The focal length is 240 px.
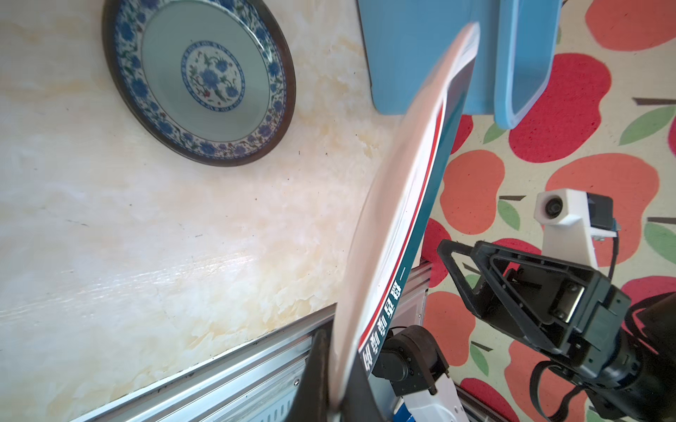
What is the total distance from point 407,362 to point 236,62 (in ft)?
1.310

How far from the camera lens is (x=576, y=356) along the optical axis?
16.9 cm

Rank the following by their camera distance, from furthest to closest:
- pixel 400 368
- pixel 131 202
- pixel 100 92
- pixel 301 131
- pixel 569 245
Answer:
1. pixel 400 368
2. pixel 301 131
3. pixel 569 245
4. pixel 131 202
5. pixel 100 92

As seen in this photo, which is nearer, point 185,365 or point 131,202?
point 131,202

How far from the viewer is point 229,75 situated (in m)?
0.223

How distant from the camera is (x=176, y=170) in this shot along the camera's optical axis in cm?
21.0

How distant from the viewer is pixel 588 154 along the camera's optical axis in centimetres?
42.3

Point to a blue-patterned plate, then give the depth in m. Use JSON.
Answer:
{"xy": [199, 78], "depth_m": 0.207}

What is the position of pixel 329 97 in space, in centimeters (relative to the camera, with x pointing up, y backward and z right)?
(13.4, -31.1, -0.5)

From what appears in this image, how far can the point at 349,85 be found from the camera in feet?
1.087

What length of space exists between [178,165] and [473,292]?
0.309m

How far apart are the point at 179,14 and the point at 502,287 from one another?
326 millimetres

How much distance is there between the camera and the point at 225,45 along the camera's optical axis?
21.6 cm

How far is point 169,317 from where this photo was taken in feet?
0.746

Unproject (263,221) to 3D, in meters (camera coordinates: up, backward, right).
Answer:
(-0.016, -0.276, -0.081)

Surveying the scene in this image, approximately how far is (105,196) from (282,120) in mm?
163

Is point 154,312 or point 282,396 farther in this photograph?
point 282,396

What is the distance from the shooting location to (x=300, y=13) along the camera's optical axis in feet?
0.865
